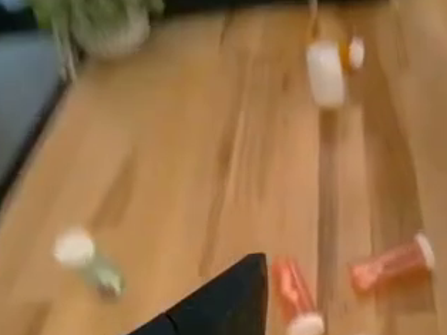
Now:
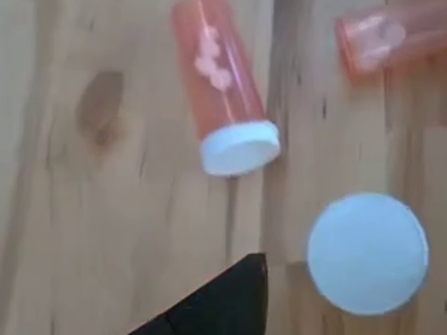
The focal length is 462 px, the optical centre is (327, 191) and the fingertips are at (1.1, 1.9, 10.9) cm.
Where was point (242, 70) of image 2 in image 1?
[304, 289]
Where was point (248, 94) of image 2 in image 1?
[307, 301]
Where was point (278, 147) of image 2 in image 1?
[323, 329]
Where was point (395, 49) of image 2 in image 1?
[377, 277]
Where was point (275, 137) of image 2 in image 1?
[321, 322]
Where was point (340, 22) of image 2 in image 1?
[349, 265]
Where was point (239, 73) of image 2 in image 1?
[302, 291]
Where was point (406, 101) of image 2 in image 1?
[386, 303]
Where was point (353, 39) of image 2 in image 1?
[357, 273]
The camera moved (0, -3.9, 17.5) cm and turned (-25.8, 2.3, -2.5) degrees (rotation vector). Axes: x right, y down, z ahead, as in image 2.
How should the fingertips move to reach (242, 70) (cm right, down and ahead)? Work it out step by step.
Match in image 1: (304, 289)
Lens distortion: small
With the camera's turn undone = (304, 289) rotated by (25.8, -2.3, 2.5) degrees = (285, 76)
Disparity in x = 285 - 242 = 43 px
Pixels from centre = 285 - 327 = -42 px
Depth = (focal length · move right - pixels from centre · move ahead) / disparity = (462 · 0 - (-42) · 17.5) / 43 = (0 - (-735)) / 43 = 735 / 43 = 17.1 cm
Right of the camera = (x - centre x) · depth / focal length = (242 - 327) · 17.1 / 462 = -3.1 cm
Down from the camera = (y - centre y) · depth / focal length = (70 - 191) · 17.1 / 462 = -4.5 cm
From the fingertips = (right, down, depth) - fingertips = (-3.1, -4.5, 17.1) - (1.1, 1.9, 10.9) = (-4.2, -6.4, 6.2) cm
Is that point where the fingertips would close? no
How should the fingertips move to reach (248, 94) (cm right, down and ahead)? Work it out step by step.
Match in image 1: (307, 301)
Lens distortion: small
With the camera's turn undone = (307, 301) rotated by (25.8, -2.3, 2.5) degrees = (288, 88)
Disparity in x = 288 - 248 = 40 px
Pixels from centre = 288 - 327 = -39 px
Depth = (focal length · move right - pixels from centre · move ahead) / disparity = (462 · 0 - (-39) · 17.5) / 40 = (0 - (-682.5)) / 40 = 682.5 / 40 = 17.1 cm
Right of the camera = (x - centre x) · depth / focal length = (248 - 327) · 17.1 / 462 = -2.9 cm
Down from the camera = (y - centre y) · depth / focal length = (94 - 191) · 17.1 / 462 = -3.6 cm
From the fingertips = (right, down, depth) - fingertips = (-2.9, -3.6, 17.1) - (1.1, 1.9, 10.9) = (-4.0, -5.5, 6.2) cm
Is that point where the fingertips would close? no
